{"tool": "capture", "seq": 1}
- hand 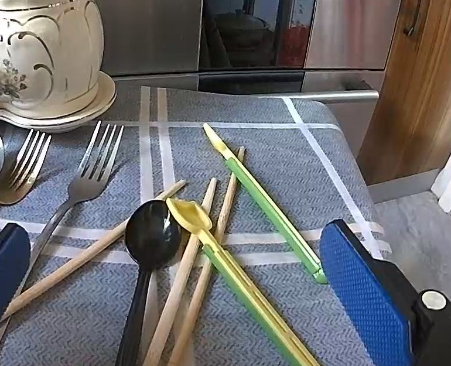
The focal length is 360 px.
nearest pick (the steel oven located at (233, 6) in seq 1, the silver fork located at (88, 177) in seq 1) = The silver fork.
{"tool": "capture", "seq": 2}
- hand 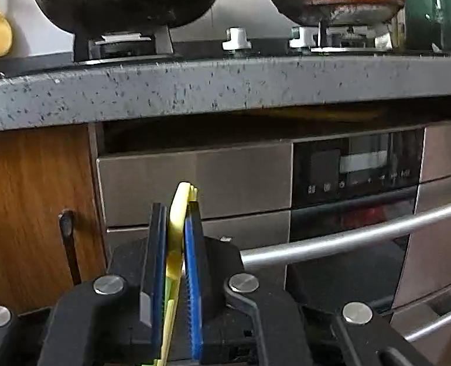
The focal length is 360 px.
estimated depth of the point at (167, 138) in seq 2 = 38 cm.
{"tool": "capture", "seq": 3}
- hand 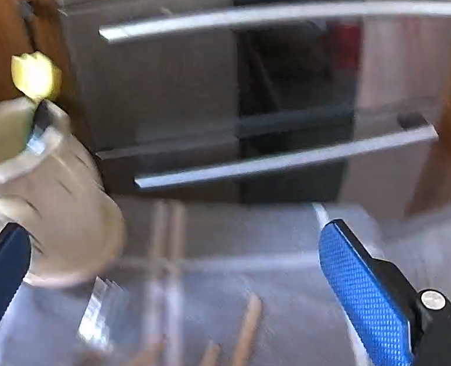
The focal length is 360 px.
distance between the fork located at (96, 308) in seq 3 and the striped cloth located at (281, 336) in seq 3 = 13 cm.
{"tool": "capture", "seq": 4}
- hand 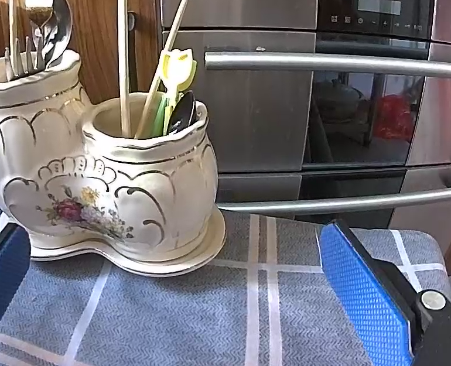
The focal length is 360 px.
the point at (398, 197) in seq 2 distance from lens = 43 cm.
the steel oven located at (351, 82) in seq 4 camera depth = 47 cm.
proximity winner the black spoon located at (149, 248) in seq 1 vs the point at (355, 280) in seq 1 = The point at (355, 280) in seq 1.
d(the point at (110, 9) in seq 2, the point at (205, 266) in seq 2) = 47 cm.
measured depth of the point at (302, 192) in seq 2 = 40 cm.
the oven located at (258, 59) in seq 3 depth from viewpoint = 45 cm.
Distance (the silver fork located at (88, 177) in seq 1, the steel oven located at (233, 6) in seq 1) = 38 cm.
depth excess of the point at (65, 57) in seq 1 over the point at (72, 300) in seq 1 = 5 cm.
